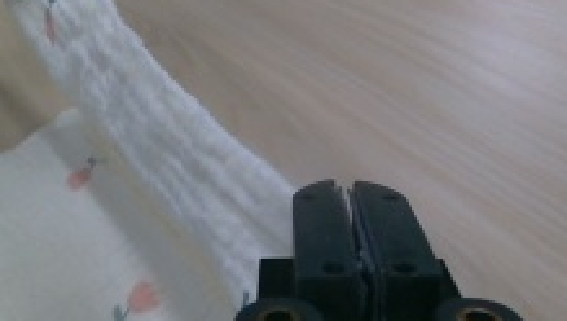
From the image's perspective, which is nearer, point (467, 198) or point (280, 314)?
point (280, 314)

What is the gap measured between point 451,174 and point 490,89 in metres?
0.07

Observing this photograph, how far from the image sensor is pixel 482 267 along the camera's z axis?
226mm

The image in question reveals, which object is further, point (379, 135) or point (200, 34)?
point (200, 34)

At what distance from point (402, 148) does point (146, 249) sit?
13.6 cm

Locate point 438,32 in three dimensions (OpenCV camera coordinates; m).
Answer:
(0.097, -0.080, 0.354)

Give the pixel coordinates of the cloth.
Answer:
[138,130]

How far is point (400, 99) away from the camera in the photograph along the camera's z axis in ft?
1.03

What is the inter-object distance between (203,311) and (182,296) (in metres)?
0.01

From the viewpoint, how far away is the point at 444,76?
322 millimetres

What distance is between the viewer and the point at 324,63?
0.35 m

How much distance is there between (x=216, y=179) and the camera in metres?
0.16

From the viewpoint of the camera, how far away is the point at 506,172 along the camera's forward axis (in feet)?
0.85

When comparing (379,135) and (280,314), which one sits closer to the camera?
(280,314)

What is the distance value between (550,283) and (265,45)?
241 millimetres

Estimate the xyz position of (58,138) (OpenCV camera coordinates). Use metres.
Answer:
(-0.139, -0.013, 0.352)

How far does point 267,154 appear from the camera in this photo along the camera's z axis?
11.92 inches

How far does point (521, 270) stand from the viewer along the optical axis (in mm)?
221
